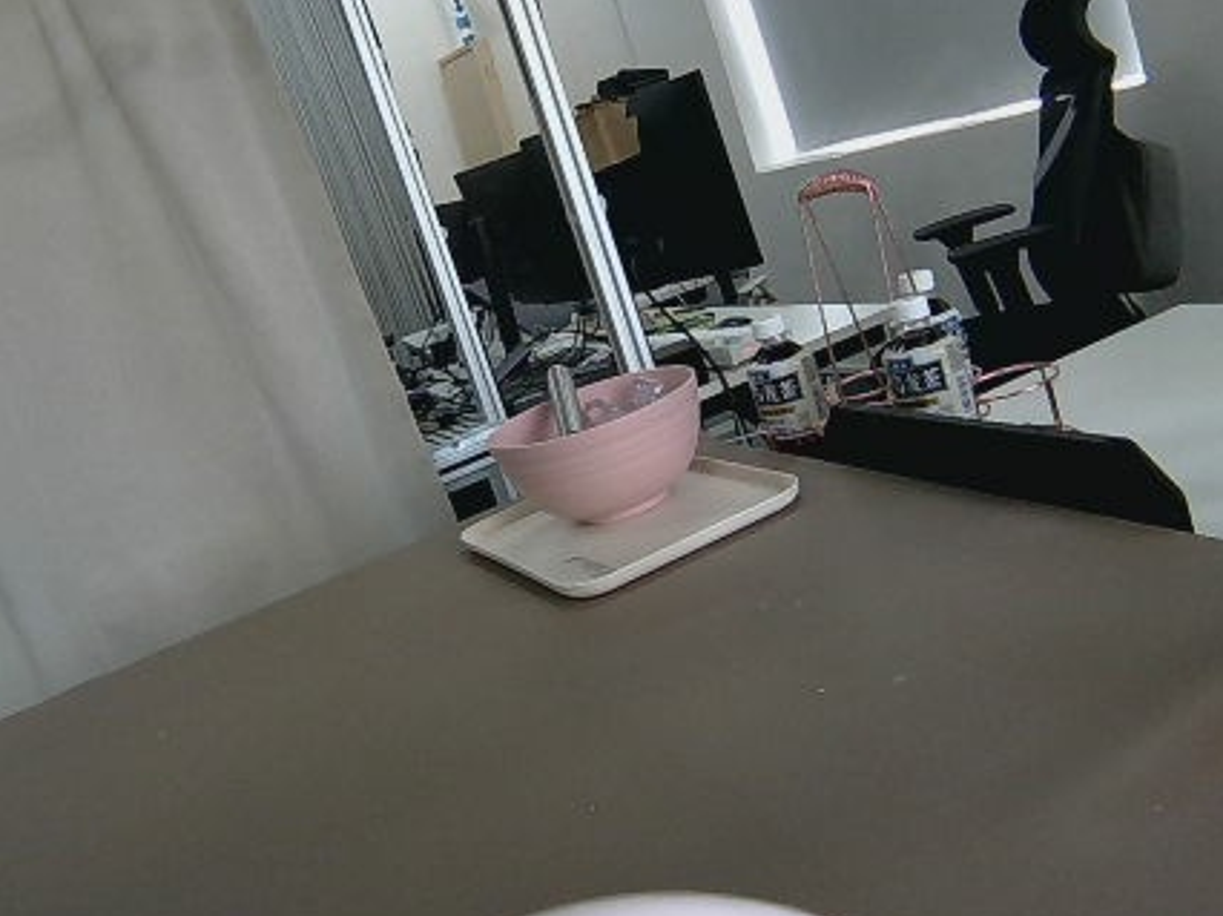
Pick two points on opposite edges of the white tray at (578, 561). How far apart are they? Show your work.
Physical size ≈ 26.2 cm
Edges: (504, 563), (796, 488)
Size in the image = √((796 - 504)² + (563 - 488)²) = 301 px
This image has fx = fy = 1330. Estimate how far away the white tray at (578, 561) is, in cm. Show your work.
Depth = focal length × physical size / size in the image = 1330 × 26.2 / 301 = 115.8 cm
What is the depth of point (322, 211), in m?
1.897
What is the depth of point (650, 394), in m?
1.250
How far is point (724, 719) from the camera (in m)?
0.735
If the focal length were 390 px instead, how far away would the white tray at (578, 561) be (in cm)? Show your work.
Depth = focal length × physical size / size in the image = 390 × 26.2 / 301 = 33.9 cm
